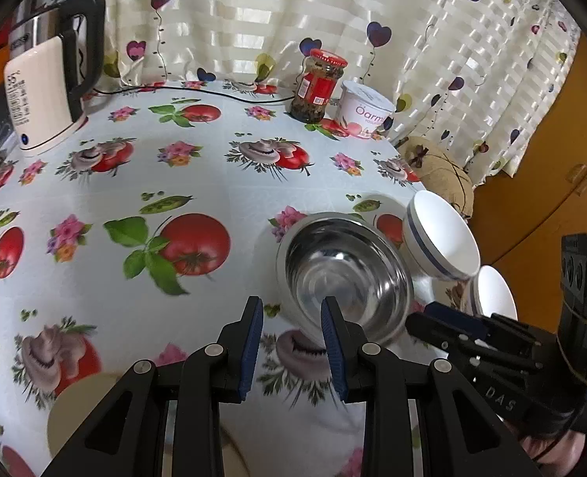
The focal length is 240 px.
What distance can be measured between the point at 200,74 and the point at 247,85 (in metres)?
0.106

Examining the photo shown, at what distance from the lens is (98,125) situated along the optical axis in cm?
25.4

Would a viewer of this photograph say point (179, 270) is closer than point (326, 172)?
Yes

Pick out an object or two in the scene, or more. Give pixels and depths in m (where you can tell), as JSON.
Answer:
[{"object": "kettle", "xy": [45, 94]}, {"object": "heart-print curtain", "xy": [253, 27]}, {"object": "counter", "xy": [135, 184], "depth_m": 0.217}]

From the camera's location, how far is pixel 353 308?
19.0 centimetres

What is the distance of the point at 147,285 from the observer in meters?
0.168

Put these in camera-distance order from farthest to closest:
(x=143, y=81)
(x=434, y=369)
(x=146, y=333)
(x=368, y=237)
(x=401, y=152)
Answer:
(x=401, y=152)
(x=143, y=81)
(x=368, y=237)
(x=146, y=333)
(x=434, y=369)

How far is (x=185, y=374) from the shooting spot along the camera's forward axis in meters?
0.062

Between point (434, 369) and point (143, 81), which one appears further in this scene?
point (143, 81)

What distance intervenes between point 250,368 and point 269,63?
0.510 metres

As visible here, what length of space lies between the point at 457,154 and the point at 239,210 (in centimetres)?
87.8

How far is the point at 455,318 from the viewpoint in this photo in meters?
0.149

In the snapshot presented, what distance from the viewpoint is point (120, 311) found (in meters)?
0.149

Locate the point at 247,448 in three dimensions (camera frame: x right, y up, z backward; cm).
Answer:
(-3.2, -15.1, -12.2)

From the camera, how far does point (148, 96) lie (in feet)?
1.077

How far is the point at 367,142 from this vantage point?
43.0cm

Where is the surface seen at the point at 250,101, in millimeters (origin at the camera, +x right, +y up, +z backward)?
(-79, 257, -394)

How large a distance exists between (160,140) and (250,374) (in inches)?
12.22
